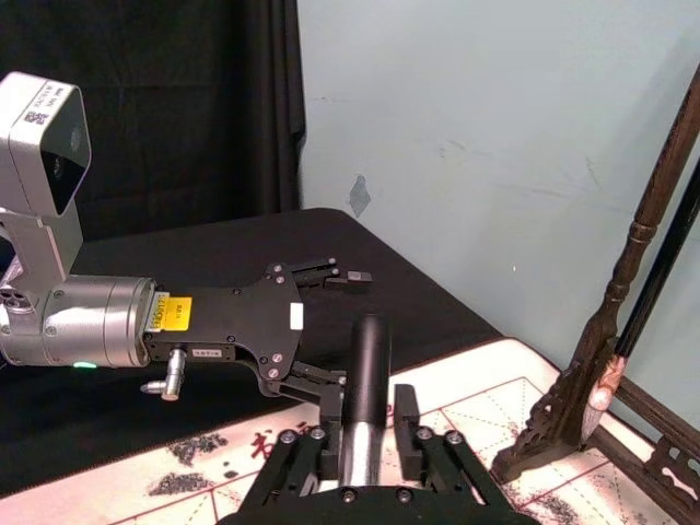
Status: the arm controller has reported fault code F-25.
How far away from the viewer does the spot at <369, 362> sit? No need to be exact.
roughly 6 inches

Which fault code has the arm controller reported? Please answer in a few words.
Fault code F-25

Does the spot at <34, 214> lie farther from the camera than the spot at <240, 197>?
no

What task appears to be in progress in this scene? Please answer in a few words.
Robotic handling of calligraphy tools

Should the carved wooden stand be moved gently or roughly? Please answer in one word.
Gently

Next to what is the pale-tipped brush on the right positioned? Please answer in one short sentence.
The brush is next to the upright post of the dark carved wooden stand.

